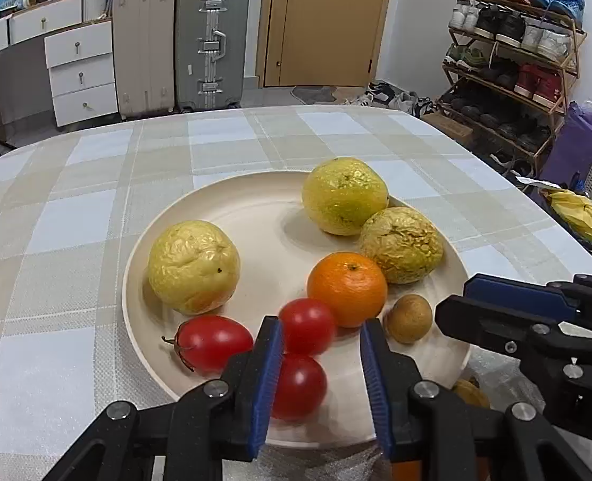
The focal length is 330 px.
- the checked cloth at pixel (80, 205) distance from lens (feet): 1
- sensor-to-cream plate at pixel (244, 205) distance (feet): 1
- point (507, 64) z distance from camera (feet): 5
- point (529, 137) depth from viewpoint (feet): 5
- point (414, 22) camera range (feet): 8
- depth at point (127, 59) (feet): 5
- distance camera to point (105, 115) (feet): 5
